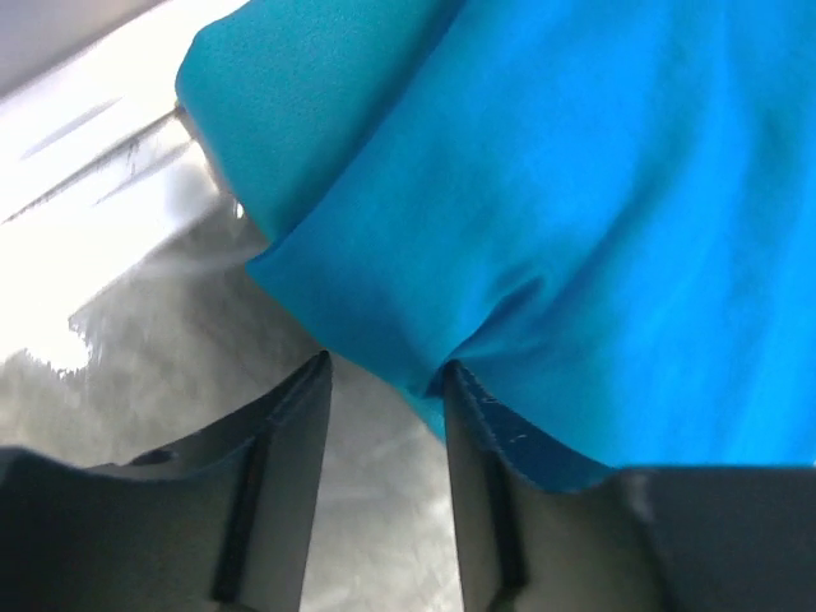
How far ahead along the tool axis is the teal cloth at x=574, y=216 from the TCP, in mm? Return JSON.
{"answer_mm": 39}
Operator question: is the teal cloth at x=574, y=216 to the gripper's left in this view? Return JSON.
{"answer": false}
